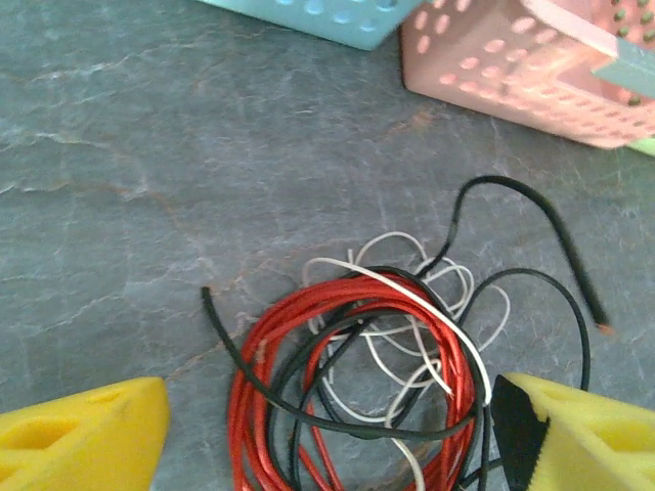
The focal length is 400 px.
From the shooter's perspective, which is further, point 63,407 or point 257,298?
point 257,298

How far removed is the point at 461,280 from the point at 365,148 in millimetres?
90

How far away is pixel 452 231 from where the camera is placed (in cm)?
22.8

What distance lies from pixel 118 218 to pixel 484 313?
191 millimetres

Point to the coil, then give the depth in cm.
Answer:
[358,389], 18.5 cm

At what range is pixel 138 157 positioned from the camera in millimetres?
162

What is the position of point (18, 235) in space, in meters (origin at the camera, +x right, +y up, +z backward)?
(-0.106, 0.004, -0.140)

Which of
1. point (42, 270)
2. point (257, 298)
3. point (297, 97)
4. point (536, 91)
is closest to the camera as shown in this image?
point (42, 270)

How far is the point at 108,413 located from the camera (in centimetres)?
7.3

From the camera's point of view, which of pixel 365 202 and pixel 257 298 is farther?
pixel 365 202

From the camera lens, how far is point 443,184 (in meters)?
0.231

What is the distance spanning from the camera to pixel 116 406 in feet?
0.248

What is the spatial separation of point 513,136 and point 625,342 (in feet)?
0.539

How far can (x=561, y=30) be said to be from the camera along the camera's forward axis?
16.0 cm

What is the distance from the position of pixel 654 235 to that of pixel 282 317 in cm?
32.6

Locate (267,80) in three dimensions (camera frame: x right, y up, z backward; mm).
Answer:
(-27, 80, -194)

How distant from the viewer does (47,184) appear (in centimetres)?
14.6

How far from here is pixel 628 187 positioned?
0.318 m
